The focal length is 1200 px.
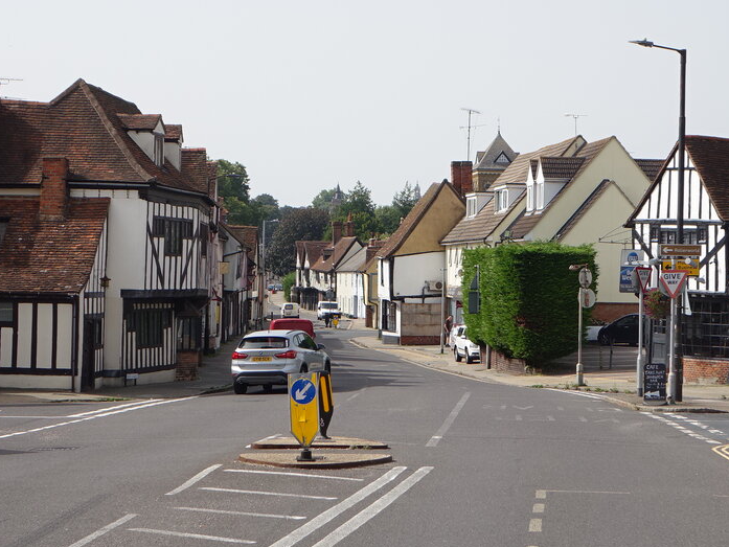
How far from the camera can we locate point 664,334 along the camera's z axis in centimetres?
4458

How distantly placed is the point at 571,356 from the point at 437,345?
22.4 m

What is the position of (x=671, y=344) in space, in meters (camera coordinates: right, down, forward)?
(8.13, 1.88, 31.46)

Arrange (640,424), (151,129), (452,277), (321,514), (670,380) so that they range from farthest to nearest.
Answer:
(452,277)
(151,129)
(670,380)
(640,424)
(321,514)

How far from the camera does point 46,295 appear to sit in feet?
110

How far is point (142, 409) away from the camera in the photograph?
2967 cm

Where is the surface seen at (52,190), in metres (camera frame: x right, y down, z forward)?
(-9.25, -2.46, 36.10)

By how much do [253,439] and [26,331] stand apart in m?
15.5

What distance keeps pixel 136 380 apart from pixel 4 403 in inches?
285

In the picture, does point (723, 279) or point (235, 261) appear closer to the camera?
point (723, 279)

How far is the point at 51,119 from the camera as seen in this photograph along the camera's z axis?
3864 cm

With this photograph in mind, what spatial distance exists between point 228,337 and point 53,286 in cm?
3733

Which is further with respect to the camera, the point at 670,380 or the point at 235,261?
the point at 235,261

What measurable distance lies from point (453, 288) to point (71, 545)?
58854 millimetres

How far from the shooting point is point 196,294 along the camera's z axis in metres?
41.3

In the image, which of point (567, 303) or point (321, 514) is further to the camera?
point (567, 303)

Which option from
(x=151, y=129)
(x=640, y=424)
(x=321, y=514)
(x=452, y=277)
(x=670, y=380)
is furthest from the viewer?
(x=452, y=277)

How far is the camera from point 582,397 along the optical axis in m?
35.1

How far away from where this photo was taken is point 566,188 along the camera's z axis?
55391mm

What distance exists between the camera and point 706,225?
41.1 metres

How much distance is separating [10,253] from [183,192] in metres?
6.69

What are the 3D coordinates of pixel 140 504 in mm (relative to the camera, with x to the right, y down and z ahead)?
(-2492, 2577, 13538)

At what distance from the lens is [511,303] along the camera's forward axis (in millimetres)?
45470
